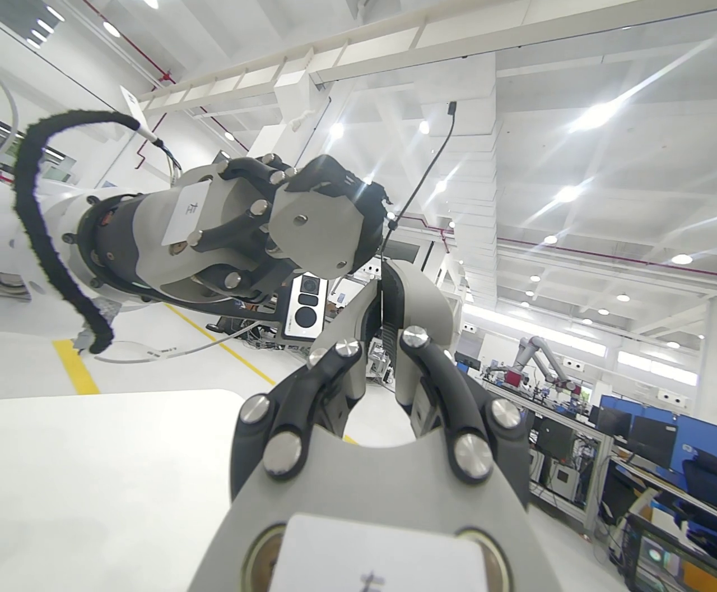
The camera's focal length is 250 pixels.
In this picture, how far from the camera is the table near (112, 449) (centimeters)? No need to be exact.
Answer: 40 cm.
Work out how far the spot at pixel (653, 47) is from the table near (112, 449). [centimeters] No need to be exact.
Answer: Close to 493 cm.
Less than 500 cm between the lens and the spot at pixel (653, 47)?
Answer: yes
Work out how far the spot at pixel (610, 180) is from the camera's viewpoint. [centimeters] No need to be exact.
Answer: Estimated at 411 cm.
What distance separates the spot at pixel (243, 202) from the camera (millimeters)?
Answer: About 131 mm from the camera.
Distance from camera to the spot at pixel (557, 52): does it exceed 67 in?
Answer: yes
